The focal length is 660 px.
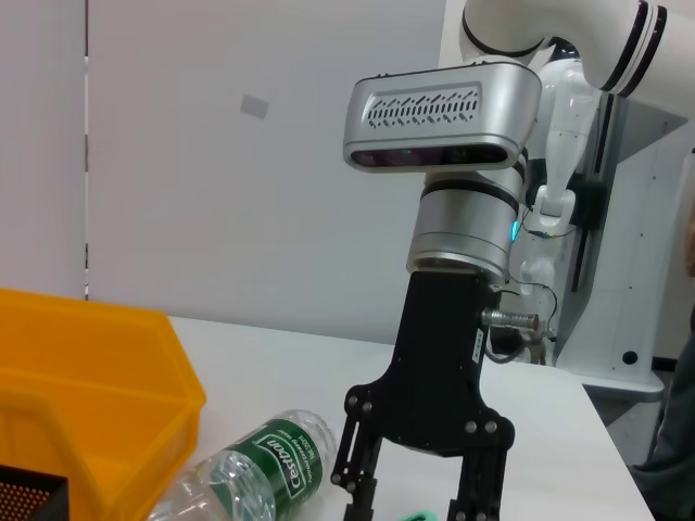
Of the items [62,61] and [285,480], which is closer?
[285,480]

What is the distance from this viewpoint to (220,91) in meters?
0.754

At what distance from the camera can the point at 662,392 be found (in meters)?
1.884

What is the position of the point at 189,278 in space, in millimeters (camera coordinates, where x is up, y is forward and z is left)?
(-20, 808, 184)

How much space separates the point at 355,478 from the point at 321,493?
14.9 cm

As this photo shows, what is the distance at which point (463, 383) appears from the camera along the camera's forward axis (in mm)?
335

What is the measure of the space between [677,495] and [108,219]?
1342 millimetres

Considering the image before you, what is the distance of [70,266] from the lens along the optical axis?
0.783 meters

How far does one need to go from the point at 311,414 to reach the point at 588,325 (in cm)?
164.0

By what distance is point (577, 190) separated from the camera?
1859 mm

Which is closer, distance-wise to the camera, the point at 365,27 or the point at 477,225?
the point at 477,225

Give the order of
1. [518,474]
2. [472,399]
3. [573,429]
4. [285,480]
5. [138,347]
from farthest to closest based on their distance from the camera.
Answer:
[573,429] → [518,474] → [138,347] → [285,480] → [472,399]

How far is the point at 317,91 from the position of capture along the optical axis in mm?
746

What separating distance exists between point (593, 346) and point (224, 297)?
1.457 meters

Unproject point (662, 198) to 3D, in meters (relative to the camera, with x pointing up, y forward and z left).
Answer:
(0.176, 1.826, -0.881)

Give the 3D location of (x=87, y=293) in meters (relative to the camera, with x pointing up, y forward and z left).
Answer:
(-0.039, 0.825, 0.313)

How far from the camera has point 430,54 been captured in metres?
0.729

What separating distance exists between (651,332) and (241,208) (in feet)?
5.010

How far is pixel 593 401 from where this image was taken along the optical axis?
6.349 ft

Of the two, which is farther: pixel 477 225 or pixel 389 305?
pixel 389 305

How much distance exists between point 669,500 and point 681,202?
85.4 centimetres

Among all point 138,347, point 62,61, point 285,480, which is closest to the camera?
point 285,480

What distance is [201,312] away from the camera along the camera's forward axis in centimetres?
81.6
